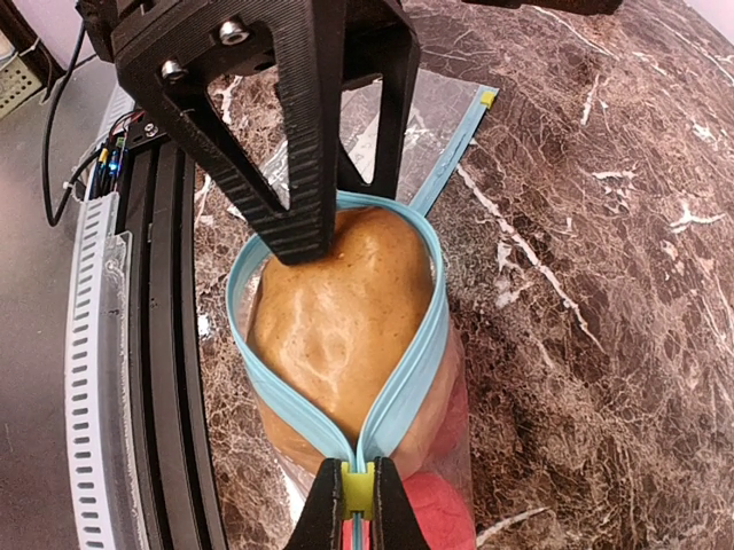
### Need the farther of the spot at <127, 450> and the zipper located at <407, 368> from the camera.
The spot at <127, 450>.

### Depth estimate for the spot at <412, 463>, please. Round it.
10 cm.

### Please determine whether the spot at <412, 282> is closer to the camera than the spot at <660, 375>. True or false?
True.

